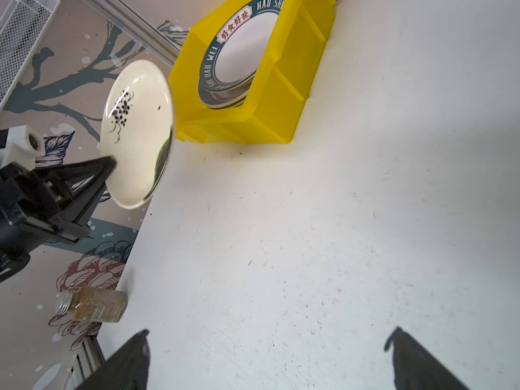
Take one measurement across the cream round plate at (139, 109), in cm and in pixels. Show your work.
Real size ≈ 16.4 cm
Edge pixels: (124, 207), (149, 61)
Apparent size = √((149 − 124)² + (207 − 61)²) = 148 px
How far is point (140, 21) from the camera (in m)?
0.663
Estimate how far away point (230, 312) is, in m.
0.352
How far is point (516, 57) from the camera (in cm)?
22.6
